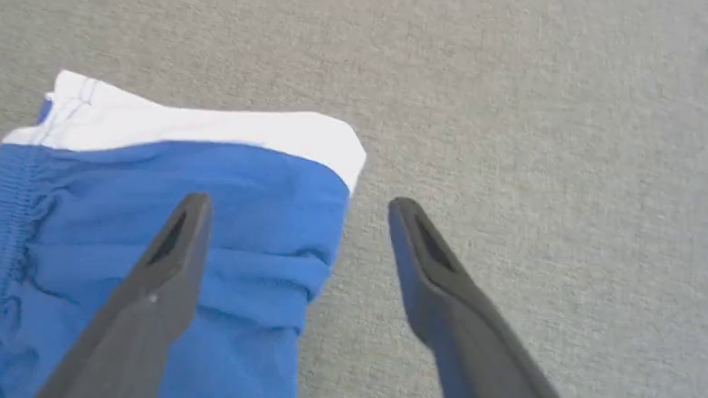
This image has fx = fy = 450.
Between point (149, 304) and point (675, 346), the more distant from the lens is point (675, 346).
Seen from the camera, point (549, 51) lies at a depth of 25.5 cm.
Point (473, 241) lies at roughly 21.9 cm from the camera.
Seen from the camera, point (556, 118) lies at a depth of 24.4 cm.
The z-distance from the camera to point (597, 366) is 21.9 cm.
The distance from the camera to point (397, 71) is 23.3 cm.
